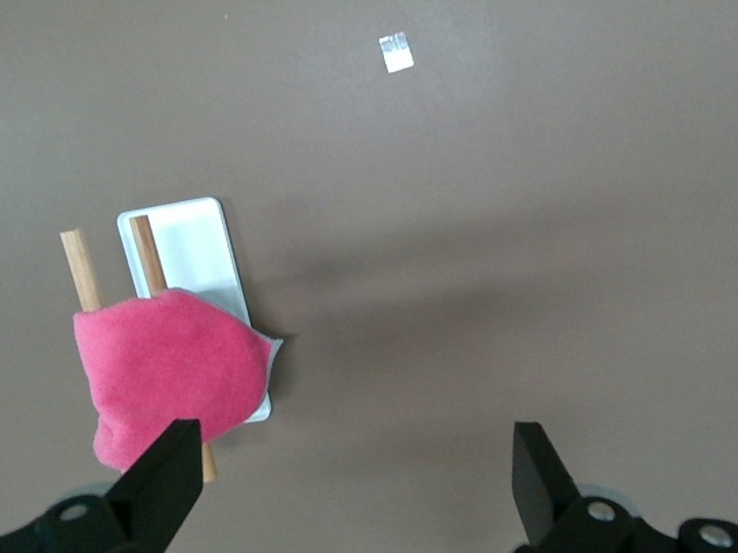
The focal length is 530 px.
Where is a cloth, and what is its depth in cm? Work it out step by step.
Position in the image: (169, 356)
Endpoints: (91, 393), (275, 347)
Size in the image = sqrt((275 - 91)^2 + (393 - 347)^2) = 190 px
Actual size: about 15.7 cm
Depth = focal length * actual size / size in the image = 530 * 15.7 / 190 = 43.8 cm
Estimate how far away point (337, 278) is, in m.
0.533
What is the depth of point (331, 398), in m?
0.559
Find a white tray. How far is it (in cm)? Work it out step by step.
Position in the image: (191, 233)
Endpoints: (133, 282), (233, 256)
Size in the image = sqrt((233 - 133)^2 + (282 - 256)^2) = 103 px
Actual size: about 11.1 cm
Depth = focal length * actual size / size in the image = 530 * 11.1 / 103 = 57.1 cm
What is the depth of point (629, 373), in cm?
53.4
